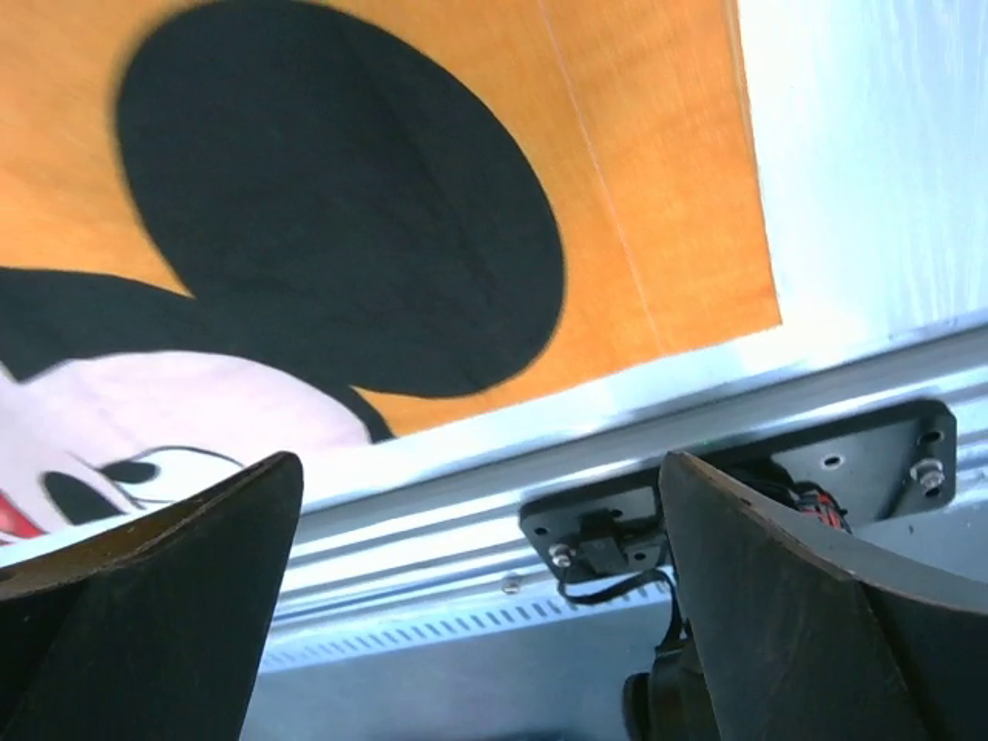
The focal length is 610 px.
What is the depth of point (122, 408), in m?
0.28
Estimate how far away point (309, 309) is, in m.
0.23
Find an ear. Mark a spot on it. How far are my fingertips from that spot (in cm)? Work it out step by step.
Where the fingertips would meet: at (478, 458), depth ≈ 14.9 cm
Ear: at (340, 199), depth ≈ 20.5 cm
Forward = object depth − fingertip depth = 20.5 − 14.9 = 5.6 cm
Right of the fingertips ≈ -4.8 cm
Down from the fingertips ≈ -8.0 cm
Total distance = √(forward² + right² + down²) = √(5.6² + (-4.8)² + (-8.0)²) = 10.9 cm
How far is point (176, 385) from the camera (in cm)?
26.5
